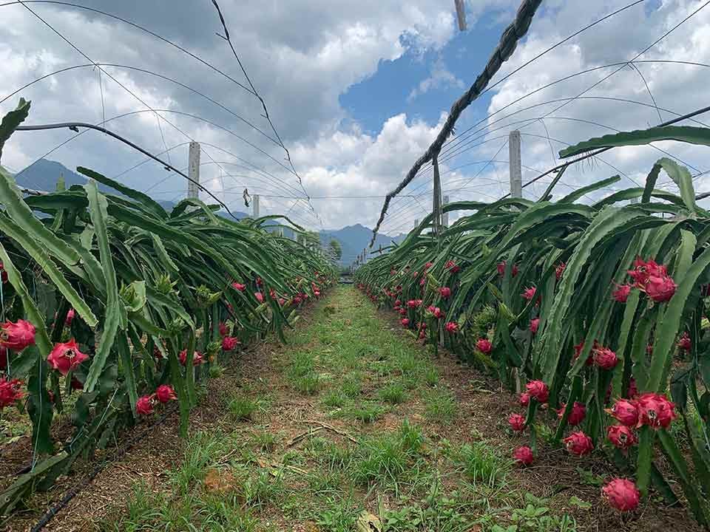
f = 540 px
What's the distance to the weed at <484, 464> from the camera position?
approximately 3.85 m
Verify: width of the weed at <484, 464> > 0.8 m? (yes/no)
no
